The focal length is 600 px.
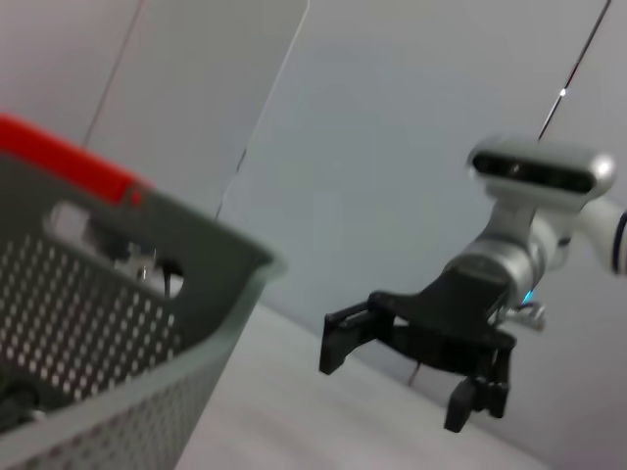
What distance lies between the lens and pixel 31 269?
0.42 metres

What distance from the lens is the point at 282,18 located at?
2.743 feet

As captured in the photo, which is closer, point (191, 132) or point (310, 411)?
point (310, 411)

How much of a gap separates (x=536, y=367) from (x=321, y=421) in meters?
0.35

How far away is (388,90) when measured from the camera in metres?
0.86

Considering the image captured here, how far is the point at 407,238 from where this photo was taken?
856 millimetres

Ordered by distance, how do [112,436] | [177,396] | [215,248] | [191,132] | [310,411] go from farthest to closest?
[191,132], [310,411], [215,248], [177,396], [112,436]

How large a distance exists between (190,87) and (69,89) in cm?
19.5

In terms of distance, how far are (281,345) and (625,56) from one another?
58.0 centimetres

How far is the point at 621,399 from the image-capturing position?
2.573 feet

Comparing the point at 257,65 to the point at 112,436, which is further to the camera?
the point at 257,65

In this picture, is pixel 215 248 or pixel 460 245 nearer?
pixel 215 248

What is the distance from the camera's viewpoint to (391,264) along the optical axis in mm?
864

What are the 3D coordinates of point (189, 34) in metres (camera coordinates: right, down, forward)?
(-0.128, -0.222, 0.654)

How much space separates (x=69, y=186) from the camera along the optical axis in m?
0.41

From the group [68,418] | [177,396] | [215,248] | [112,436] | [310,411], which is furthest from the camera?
[310,411]

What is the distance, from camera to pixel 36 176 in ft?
1.35

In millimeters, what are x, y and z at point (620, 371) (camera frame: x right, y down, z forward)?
(408, 173, 784)

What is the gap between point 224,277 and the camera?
37.9cm

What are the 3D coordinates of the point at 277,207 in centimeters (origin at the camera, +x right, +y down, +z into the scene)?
(-4.5, -4.8, 91.2)

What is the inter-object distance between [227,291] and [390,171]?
0.53 meters

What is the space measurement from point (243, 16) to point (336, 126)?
0.22 meters

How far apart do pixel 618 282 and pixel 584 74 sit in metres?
0.27
